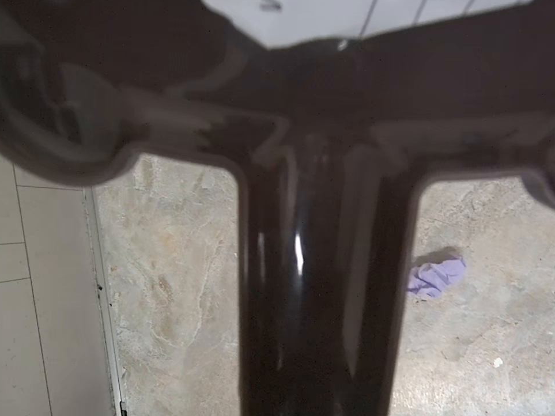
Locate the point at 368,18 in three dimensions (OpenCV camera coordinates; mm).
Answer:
(15, -28, 66)

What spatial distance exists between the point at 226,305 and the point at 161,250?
9.6 cm

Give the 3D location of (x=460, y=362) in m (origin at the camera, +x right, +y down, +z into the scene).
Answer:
(0.172, 0.137, 0.339)

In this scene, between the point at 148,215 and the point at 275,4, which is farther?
the point at 148,215

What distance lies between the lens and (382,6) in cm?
6.5

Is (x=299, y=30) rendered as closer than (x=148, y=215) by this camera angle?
Yes

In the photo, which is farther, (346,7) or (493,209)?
(493,209)

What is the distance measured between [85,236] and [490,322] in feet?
1.599

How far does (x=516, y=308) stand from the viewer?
0.327 m

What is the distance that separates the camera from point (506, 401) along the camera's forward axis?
325 millimetres

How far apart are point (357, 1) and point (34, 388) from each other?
505mm

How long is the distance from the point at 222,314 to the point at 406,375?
200 mm

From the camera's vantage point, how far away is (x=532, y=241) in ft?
1.066

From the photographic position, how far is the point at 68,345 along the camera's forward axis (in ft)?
1.545

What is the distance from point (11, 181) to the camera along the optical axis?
44.6 centimetres

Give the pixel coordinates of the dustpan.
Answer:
(325, 306)

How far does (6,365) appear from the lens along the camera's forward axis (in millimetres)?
402

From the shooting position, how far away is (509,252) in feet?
1.084
